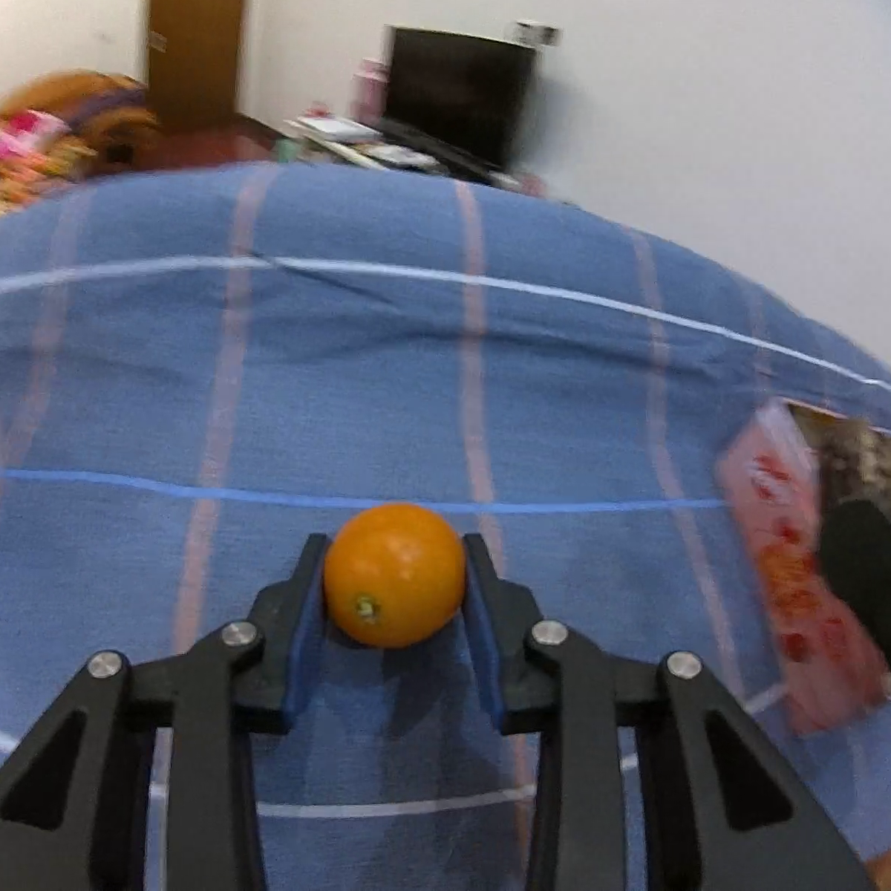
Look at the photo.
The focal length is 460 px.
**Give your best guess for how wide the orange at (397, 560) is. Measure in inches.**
1.3 inches

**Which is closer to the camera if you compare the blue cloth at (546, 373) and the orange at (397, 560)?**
the orange

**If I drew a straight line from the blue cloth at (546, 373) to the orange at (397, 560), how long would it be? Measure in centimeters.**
11.4 centimeters

